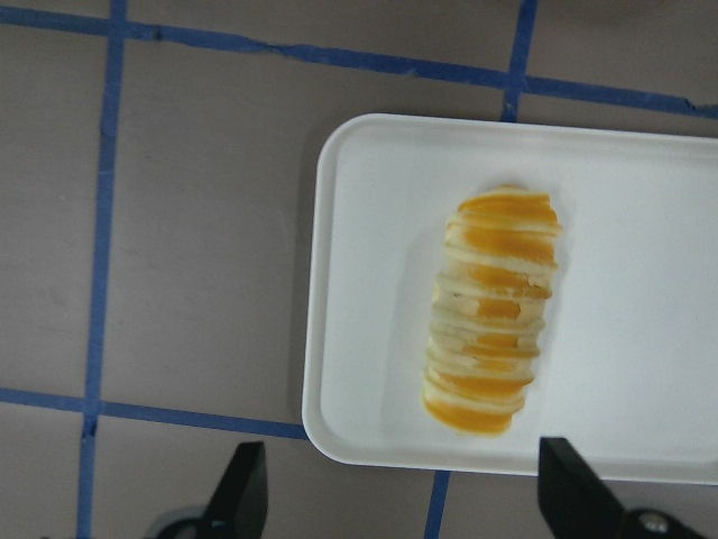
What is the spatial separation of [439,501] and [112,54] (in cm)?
35.3

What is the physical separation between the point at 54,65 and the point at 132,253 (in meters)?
0.119

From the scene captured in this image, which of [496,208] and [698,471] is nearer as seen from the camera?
[496,208]

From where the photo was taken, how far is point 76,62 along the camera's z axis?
12.09 inches

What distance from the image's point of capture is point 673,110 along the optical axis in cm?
31.1

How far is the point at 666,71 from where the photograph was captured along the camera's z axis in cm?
30.7

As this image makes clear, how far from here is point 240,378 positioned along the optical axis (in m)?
0.341

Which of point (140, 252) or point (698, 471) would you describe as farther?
point (698, 471)

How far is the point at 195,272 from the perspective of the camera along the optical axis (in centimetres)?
32.9

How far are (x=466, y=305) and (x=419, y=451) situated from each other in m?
0.117

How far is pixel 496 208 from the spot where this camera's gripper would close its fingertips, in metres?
0.168

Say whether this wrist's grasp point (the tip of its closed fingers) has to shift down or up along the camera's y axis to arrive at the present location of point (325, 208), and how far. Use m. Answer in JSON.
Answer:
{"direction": "up", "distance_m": 0.095}

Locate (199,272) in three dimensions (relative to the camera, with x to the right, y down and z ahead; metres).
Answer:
(-0.106, 0.004, 0.329)

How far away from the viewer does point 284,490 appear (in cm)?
35.4

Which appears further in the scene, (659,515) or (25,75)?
(25,75)

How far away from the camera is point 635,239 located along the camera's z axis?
32.3 cm

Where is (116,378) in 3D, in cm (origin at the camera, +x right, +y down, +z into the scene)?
(-16.4, 7.4, 34.1)

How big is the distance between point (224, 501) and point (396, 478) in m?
0.259

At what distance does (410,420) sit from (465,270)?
0.380ft

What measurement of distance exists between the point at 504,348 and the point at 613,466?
137 mm

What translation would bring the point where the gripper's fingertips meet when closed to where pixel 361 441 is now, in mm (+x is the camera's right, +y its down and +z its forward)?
(-13, 57, 186)

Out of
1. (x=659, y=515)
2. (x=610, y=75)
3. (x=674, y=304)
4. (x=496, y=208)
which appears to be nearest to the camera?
(x=659, y=515)

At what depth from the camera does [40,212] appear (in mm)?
322

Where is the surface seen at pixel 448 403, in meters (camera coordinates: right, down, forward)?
(0.048, 0.080, 0.303)

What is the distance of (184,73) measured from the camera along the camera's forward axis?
0.308 metres

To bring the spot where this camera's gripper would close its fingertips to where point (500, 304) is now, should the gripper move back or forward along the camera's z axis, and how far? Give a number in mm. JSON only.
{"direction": "forward", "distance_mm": 129}

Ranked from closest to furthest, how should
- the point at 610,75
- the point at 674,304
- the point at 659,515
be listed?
the point at 659,515 < the point at 610,75 < the point at 674,304
